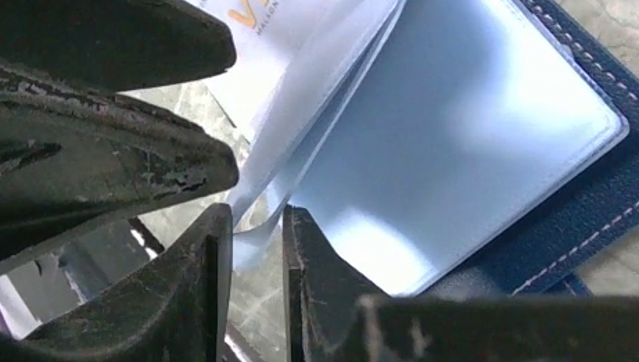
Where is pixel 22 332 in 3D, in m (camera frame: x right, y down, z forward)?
(-0.196, 0.100, 0.390)

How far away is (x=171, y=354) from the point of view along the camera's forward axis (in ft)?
0.23

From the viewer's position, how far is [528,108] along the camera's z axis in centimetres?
13.9

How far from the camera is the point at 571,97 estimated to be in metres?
0.13

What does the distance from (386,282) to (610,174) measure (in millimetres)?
73

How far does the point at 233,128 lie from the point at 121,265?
11.5cm

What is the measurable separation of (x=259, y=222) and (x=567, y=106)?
0.12 meters

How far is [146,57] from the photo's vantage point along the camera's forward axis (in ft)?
0.46

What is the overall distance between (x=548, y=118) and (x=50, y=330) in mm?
110

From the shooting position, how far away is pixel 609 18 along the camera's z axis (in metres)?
0.13

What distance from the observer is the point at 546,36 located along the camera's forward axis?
0.14 metres

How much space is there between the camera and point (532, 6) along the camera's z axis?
138 mm

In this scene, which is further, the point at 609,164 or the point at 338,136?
the point at 338,136

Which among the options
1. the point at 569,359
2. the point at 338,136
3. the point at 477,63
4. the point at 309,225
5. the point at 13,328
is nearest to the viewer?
the point at 569,359

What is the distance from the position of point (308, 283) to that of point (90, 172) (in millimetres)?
48

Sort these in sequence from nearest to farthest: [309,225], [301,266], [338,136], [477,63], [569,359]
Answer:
[569,359] → [301,266] → [309,225] → [477,63] → [338,136]

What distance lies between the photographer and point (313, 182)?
192 mm

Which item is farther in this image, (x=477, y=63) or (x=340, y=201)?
(x=340, y=201)

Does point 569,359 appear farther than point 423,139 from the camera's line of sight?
No

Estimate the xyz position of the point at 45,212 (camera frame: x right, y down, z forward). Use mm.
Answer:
(-55, 6, 117)

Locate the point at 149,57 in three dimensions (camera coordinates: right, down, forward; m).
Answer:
(-0.041, -0.029, 0.139)

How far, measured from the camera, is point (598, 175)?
0.14 metres
